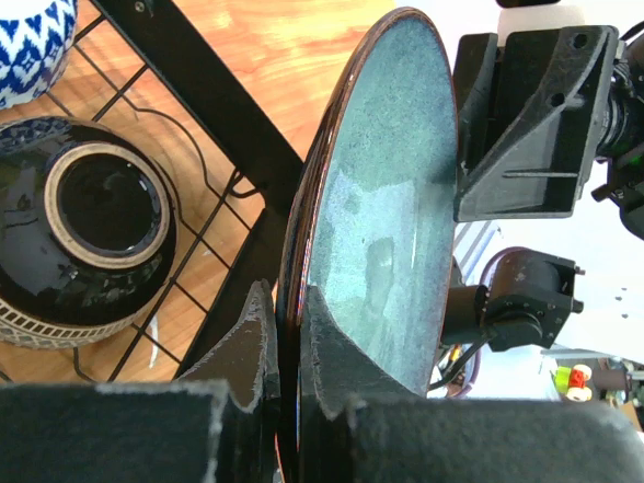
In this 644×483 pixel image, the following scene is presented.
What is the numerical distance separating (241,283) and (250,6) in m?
0.265

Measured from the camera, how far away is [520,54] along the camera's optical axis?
0.281m

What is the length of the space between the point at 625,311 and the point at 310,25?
40.3 cm

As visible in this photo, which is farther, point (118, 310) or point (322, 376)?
point (118, 310)

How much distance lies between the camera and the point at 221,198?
31.8 cm

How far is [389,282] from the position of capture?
0.711 ft

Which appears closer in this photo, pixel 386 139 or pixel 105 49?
pixel 386 139

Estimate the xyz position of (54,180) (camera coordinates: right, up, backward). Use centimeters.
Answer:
(-10.3, 2.3, -17.5)

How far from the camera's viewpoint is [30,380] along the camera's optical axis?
22.8 cm

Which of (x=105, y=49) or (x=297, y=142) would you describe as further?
(x=297, y=142)

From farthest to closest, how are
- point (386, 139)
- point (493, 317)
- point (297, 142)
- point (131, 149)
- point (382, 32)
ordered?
point (493, 317)
point (297, 142)
point (131, 149)
point (386, 139)
point (382, 32)

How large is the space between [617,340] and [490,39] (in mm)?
306

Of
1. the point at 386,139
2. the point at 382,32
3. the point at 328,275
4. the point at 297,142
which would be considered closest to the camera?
the point at 382,32

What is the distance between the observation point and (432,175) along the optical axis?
23.4cm

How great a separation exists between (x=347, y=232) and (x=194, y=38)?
0.558 feet

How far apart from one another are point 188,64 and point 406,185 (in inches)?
6.37

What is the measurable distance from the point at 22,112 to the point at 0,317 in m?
0.118

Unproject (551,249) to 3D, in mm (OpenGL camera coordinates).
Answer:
(364, -12, -771)

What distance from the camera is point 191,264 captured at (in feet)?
0.950

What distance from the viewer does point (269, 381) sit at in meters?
0.077

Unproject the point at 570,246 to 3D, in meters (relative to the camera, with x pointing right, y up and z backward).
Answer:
(0.386, -0.008, -0.756)

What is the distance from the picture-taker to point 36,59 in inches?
8.13

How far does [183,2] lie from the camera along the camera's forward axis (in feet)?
1.170
